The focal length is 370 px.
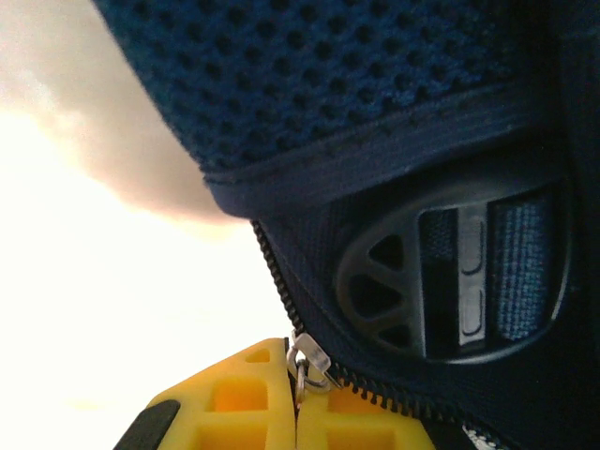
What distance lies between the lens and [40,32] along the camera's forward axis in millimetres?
88

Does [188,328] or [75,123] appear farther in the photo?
[188,328]

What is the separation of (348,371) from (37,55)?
103mm

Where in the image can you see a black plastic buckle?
[450,281]

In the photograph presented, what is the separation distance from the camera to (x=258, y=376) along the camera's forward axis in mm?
73

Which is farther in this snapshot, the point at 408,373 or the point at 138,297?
the point at 138,297

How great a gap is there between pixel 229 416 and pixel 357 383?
22 millimetres

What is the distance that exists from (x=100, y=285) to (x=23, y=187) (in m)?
0.039

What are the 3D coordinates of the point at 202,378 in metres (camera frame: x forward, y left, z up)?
(0.072, 0.018, -0.029)

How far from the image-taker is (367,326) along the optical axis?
2.39 inches

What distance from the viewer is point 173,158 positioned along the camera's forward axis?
0.349ft

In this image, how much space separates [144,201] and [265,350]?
5.9cm

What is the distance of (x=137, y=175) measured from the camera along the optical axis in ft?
0.352

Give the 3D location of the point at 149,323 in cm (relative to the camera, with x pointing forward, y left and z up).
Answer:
(13.4, 5.3, -3.5)

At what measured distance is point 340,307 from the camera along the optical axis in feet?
0.200

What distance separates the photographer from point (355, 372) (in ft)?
0.200

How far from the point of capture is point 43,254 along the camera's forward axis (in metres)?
0.117

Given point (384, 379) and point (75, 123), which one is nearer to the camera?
point (384, 379)
